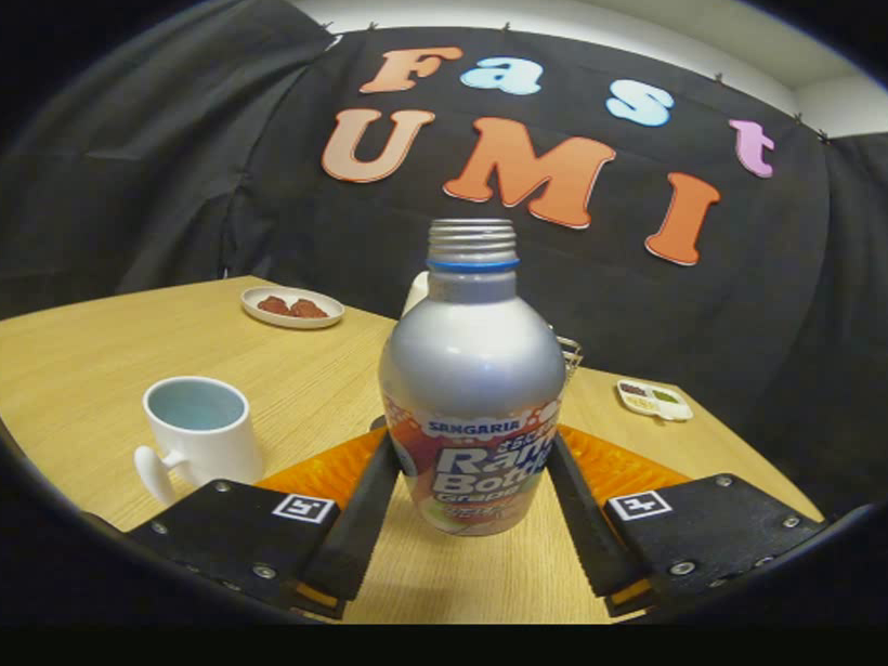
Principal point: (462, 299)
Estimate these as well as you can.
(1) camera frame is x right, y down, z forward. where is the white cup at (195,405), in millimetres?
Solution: (-210, 96, 200)
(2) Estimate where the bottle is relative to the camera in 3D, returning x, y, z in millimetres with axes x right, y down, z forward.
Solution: (3, 24, 98)
